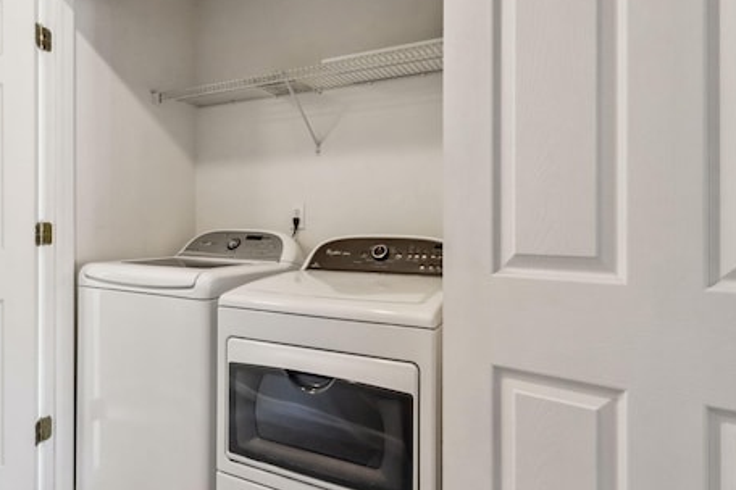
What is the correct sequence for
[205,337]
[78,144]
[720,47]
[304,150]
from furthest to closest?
1. [304,150]
2. [78,144]
3. [205,337]
4. [720,47]

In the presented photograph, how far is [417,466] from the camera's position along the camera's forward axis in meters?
1.29

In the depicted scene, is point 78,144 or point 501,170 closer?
point 501,170

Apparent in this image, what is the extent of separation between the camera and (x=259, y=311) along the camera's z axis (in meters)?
1.50

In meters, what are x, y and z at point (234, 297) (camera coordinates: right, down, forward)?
(-0.42, 0.16, 1.54)

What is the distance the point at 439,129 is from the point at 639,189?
127cm

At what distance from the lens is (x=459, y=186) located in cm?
108

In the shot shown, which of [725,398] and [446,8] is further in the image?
[446,8]

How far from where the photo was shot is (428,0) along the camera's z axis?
2076 millimetres

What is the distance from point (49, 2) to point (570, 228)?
2.02m

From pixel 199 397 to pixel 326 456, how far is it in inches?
19.4

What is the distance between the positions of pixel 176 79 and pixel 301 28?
0.70 m

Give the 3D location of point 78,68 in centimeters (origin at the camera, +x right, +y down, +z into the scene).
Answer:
(-118, -72, 191)

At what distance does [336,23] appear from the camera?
226 centimetres

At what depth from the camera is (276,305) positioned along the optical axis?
4.79ft

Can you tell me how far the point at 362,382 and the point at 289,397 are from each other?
26cm

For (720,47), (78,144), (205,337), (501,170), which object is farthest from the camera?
(78,144)

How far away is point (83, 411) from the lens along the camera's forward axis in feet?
6.29

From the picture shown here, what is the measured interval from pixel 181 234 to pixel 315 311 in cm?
141

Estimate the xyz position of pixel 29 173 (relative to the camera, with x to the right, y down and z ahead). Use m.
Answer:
(-1.29, -0.27, 1.78)

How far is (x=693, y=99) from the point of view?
851 mm

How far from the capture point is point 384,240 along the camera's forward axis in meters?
2.01

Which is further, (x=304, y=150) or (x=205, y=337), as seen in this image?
(x=304, y=150)
